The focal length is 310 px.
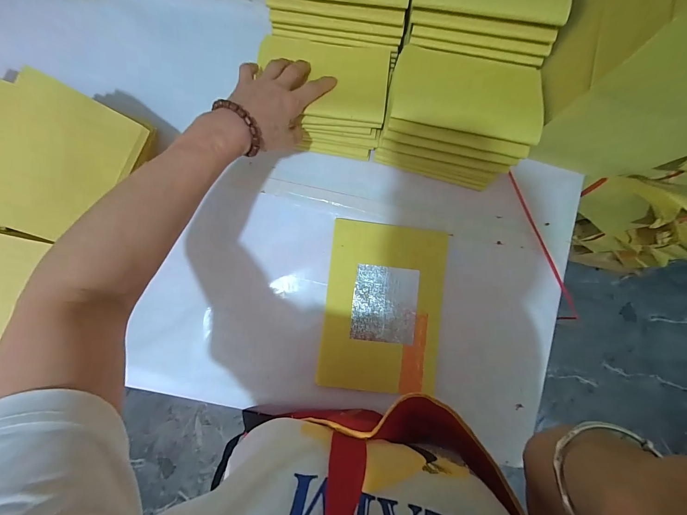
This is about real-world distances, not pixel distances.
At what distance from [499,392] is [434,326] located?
13.4cm

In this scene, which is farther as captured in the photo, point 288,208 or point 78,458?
point 288,208

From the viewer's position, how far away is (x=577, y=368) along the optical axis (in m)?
1.403

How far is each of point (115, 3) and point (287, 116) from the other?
363mm

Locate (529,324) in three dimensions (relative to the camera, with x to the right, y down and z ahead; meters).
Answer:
(0.266, 0.097, 0.446)

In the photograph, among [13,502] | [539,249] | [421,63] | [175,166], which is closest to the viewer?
[13,502]

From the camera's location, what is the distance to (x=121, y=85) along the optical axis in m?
0.450

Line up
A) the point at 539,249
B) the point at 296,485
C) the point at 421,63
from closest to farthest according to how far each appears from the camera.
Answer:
1. the point at 296,485
2. the point at 421,63
3. the point at 539,249

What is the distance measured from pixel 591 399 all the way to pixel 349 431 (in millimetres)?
1664

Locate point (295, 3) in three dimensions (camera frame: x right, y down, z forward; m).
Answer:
(-0.058, -0.302, 0.371)

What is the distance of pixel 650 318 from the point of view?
4.678ft

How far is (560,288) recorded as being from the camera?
438 millimetres

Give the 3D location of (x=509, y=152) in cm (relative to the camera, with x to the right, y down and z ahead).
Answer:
(18.7, -11.9, 35.1)

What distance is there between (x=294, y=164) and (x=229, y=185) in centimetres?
9.6

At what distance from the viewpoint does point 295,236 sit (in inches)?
17.75

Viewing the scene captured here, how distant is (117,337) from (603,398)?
182.8cm

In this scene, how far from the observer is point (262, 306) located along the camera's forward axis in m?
0.443

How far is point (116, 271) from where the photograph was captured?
0.744 feet

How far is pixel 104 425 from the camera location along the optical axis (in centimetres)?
17.9

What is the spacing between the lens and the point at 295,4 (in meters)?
0.372

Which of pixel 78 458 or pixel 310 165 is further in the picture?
pixel 310 165

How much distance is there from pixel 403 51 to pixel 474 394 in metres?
0.461

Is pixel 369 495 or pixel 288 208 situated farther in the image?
pixel 288 208
